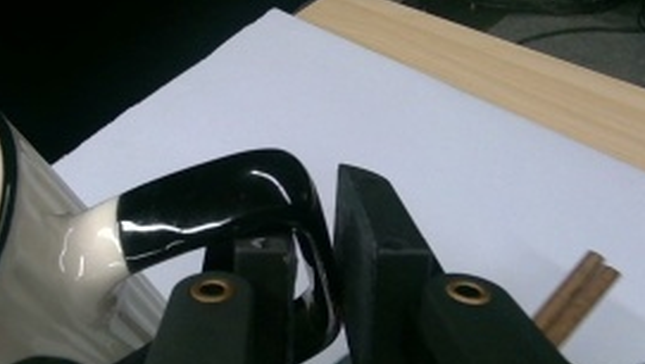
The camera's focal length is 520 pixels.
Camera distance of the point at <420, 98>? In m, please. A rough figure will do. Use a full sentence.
The estimated depth of the point at <420, 98> from the camera is 0.39 meters.

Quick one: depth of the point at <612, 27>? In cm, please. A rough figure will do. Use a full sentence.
From the lens, the point at <612, 27> is about 152 centimeters away.

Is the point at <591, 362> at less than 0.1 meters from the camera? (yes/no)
No.

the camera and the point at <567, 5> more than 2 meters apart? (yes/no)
No.

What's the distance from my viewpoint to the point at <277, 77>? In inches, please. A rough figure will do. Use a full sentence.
The point at <277, 77> sits 17 inches from the camera.

